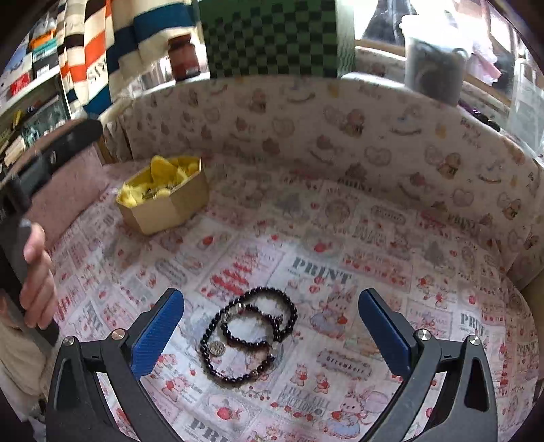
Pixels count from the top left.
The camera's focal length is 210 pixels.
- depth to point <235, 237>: 21.0 cm
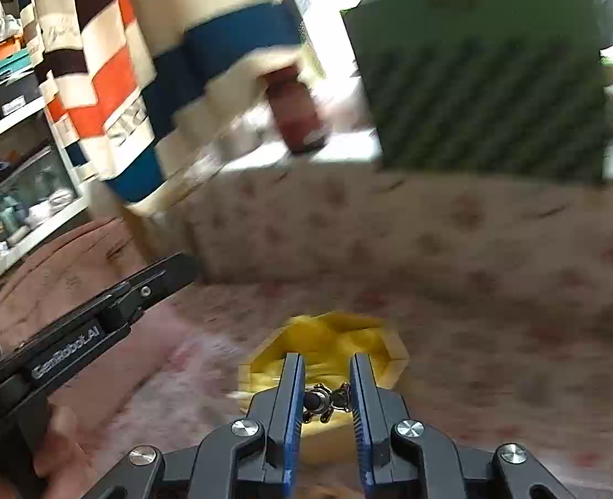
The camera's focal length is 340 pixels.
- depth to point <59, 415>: 12.6 cm
